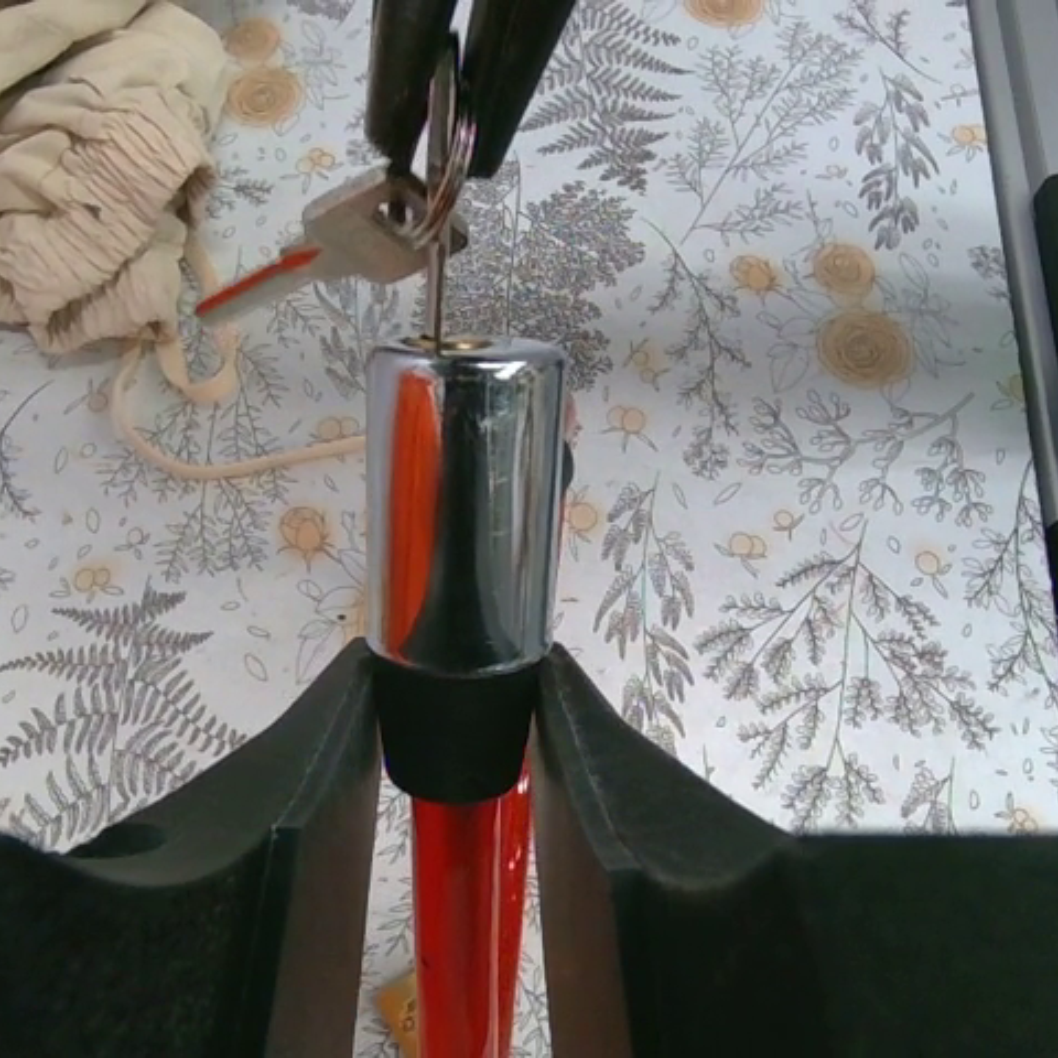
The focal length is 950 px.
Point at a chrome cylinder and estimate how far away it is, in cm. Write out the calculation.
Location: (466, 395)
Endpoints: (467, 340), (467, 675)
Apparent size = 675 − 340 = 335 px
Real size ≈ 4.1 cm
Distance from the camera = focal length × real size / apparent size = 950 × 4.1 / 335 = 11.6 cm
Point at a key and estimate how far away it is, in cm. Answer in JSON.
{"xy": [355, 243], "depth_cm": 12.0}
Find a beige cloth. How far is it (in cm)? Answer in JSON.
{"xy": [51, 241], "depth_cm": 37.7}
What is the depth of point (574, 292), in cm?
40.6
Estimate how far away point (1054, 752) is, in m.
0.325
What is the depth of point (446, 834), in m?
0.131
